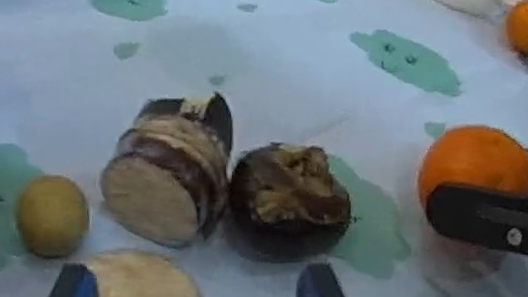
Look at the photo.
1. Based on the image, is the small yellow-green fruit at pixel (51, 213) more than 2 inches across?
Nope.
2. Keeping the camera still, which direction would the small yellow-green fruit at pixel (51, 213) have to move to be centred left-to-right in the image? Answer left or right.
right
